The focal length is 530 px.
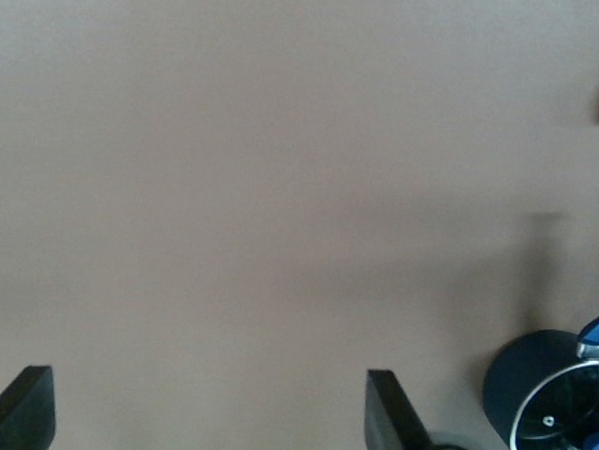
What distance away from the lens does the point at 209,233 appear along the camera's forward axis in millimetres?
587

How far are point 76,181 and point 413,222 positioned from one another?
376 millimetres

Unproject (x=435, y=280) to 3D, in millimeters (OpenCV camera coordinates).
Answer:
(156, 63, 639)

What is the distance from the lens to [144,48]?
52.1cm

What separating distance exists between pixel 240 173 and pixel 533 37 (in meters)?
0.344

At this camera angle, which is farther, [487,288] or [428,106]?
[487,288]

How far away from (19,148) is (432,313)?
19.75 inches

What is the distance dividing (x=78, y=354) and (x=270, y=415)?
9.52 inches

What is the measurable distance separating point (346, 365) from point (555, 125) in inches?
14.29

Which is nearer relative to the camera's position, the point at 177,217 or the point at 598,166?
the point at 177,217

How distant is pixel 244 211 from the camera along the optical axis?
0.585m

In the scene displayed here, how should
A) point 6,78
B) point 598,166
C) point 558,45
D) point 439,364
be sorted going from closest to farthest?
point 6,78
point 558,45
point 598,166
point 439,364

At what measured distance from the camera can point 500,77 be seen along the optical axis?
0.580m

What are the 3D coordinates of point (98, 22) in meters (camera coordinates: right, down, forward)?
(-0.204, -0.205, 0.508)

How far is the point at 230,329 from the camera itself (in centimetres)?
62.4

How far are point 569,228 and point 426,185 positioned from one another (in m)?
0.180

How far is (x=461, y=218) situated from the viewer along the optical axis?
0.621 meters

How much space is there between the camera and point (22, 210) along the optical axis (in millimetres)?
551

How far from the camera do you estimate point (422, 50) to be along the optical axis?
560mm

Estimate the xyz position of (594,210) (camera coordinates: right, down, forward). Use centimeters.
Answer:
(33.7, -1.8, 63.9)

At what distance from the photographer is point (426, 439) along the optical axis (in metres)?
0.122

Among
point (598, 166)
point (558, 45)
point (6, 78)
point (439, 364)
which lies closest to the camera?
point (6, 78)
